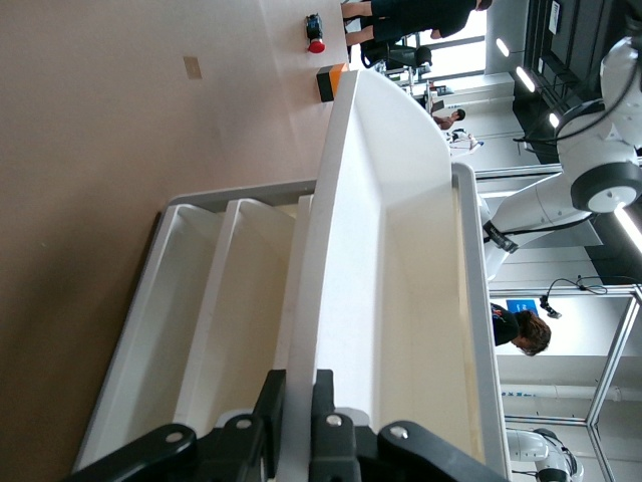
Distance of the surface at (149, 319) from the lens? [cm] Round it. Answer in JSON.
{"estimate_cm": 33}
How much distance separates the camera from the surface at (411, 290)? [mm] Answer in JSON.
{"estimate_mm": 344}
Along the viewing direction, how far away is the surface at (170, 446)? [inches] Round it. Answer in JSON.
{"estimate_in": 4}
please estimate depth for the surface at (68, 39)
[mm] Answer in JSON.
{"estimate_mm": 291}
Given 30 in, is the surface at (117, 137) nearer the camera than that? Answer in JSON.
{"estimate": true}
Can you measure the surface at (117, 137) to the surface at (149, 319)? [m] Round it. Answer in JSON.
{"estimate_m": 0.16}
